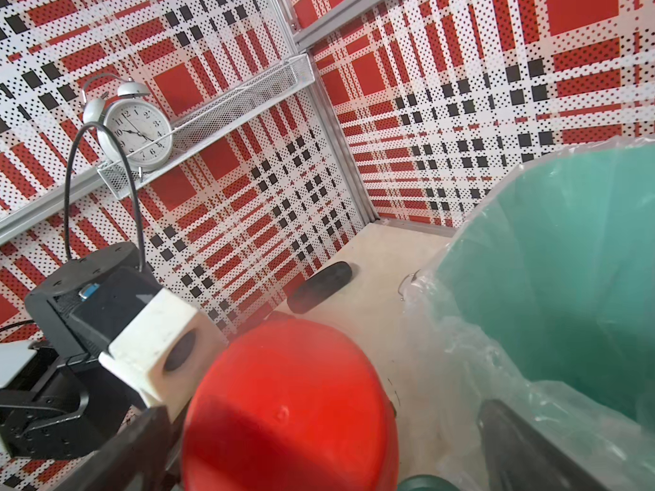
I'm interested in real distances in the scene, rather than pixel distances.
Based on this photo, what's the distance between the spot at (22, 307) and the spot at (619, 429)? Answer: 785 millimetres
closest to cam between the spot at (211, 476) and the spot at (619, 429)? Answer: The spot at (211, 476)
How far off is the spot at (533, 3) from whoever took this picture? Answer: 416 millimetres
